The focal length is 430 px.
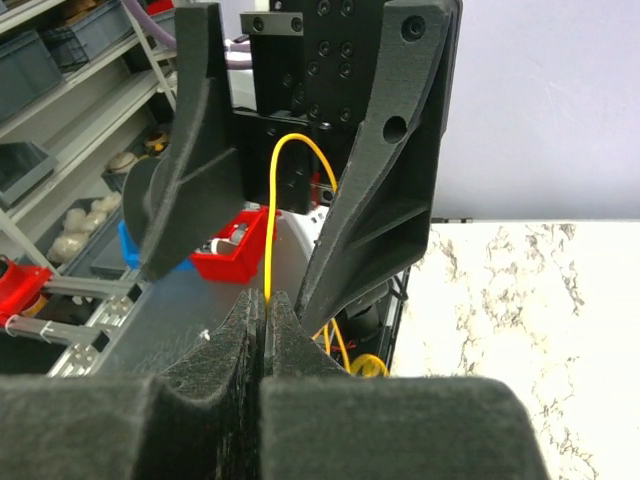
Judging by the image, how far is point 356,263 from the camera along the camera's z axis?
0.170m

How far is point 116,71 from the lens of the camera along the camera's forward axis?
8.486 ft

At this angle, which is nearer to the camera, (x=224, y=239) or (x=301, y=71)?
(x=301, y=71)

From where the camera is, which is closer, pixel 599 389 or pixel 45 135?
pixel 599 389

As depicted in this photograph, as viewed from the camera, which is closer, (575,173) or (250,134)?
(250,134)

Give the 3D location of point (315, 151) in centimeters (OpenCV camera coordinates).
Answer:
(-0.3, -4.1, 20.2)

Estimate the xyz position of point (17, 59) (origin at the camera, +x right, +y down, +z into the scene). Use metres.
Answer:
(-1.280, -0.766, 1.723)

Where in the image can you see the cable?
(270,215)

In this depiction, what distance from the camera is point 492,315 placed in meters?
0.622

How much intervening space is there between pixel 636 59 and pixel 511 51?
146mm

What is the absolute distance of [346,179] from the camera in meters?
0.153

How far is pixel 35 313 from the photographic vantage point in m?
0.878

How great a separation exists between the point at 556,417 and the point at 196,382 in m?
0.549

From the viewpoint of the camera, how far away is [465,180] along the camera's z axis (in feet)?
2.514

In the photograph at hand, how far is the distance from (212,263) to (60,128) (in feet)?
6.640

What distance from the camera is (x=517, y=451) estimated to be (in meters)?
0.031

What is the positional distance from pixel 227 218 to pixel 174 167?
0.043 meters

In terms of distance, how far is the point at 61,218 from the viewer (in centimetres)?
227.8
